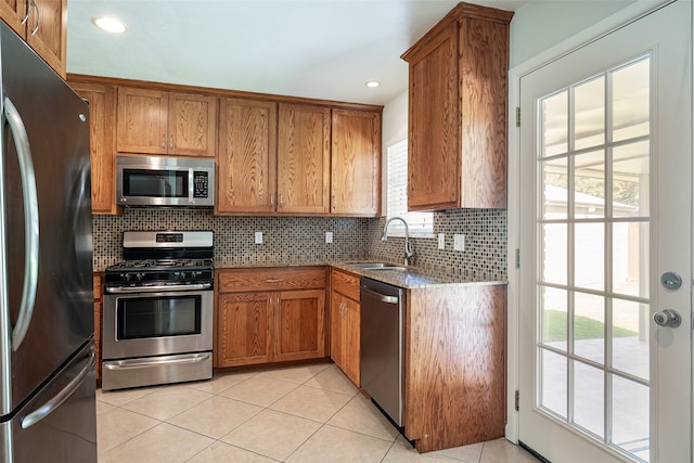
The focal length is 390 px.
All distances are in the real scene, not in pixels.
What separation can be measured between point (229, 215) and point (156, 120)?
96cm

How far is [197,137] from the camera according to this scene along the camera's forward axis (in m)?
3.32

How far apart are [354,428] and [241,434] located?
66 centimetres

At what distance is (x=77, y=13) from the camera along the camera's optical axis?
214 centimetres

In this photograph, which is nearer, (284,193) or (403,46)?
(403,46)

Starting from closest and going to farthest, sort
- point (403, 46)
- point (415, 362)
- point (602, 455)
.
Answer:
1. point (602, 455)
2. point (415, 362)
3. point (403, 46)

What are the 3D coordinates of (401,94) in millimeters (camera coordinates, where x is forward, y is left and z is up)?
(3430, -481, 1199)

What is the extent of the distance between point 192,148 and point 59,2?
1.92 m

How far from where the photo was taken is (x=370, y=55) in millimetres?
2695

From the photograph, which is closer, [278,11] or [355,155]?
[278,11]

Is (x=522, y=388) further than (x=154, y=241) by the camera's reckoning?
No

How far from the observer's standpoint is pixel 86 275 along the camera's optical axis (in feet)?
4.97

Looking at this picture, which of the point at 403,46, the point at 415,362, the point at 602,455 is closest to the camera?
the point at 602,455

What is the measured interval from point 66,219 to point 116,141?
2158mm

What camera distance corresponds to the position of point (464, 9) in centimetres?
209

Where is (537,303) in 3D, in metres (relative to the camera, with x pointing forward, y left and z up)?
(2.03, -0.99, -0.37)

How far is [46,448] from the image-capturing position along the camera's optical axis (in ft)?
3.67

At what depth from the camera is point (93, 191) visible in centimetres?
312

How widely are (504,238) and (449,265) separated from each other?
0.59 m

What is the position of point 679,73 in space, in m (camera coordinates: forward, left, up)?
(1.38, -1.18, 0.56)

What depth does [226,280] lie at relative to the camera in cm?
325

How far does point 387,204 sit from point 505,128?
1614 millimetres

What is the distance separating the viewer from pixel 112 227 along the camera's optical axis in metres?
3.43
